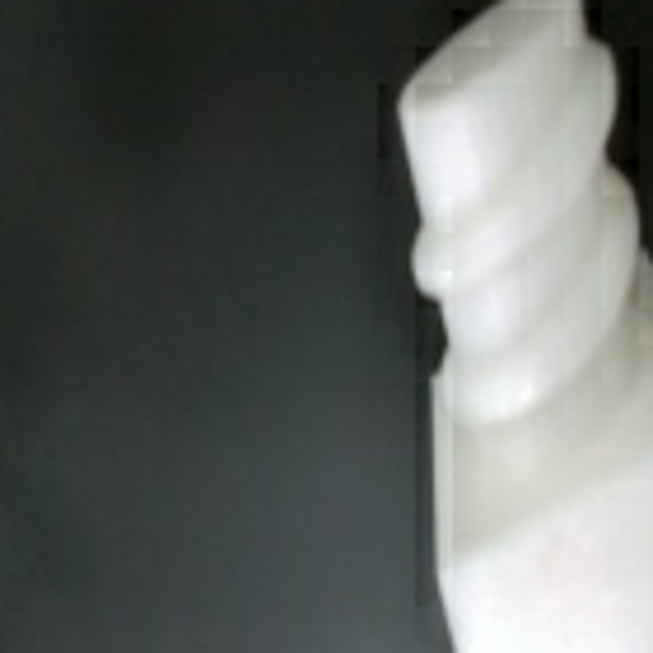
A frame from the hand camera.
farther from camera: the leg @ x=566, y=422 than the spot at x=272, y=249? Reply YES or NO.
NO

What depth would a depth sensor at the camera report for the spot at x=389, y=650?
around 11.7 centimetres

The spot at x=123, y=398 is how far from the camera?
around 11.3 centimetres

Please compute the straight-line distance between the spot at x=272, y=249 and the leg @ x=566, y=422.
around 4.5 centimetres

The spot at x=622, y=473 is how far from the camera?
around 7.4 centimetres

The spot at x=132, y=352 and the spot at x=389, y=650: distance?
around 4.8 centimetres

